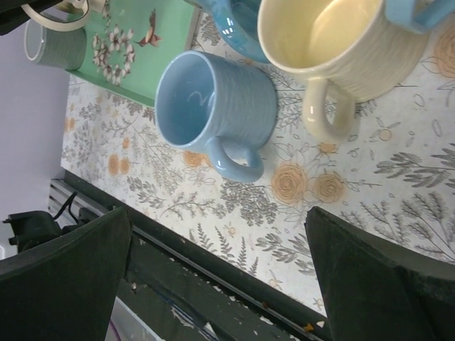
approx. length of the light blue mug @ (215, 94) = 12.5 cm
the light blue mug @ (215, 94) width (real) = 8.7 cm
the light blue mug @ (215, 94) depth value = 25.8 cm
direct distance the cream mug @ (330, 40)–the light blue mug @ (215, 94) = 11.7 cm
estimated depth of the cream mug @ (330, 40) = 27.4 cm
